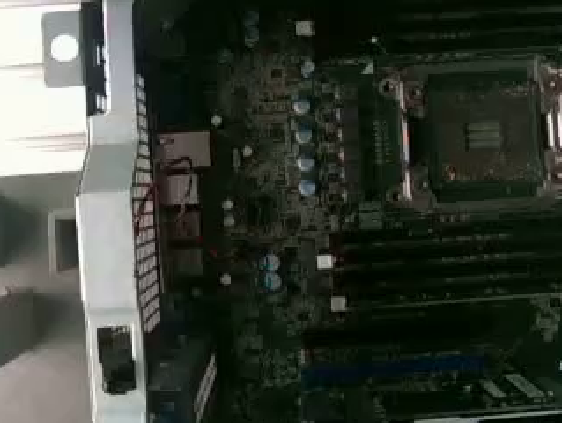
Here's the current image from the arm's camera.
How far does the camera sit from point (231,416)?
35.9cm

Point (312,259) to point (268,383), how far?
6.6cm

Need the closer of point (312,259) and point (124,261) to the camera.
point (124,261)

What depth does the camera see point (268,383) at?
36.1cm

How far away does point (531,51) sit from the point where this was shot?
35.4cm

What's the camera depth reading for point (92,281)?
20.8cm

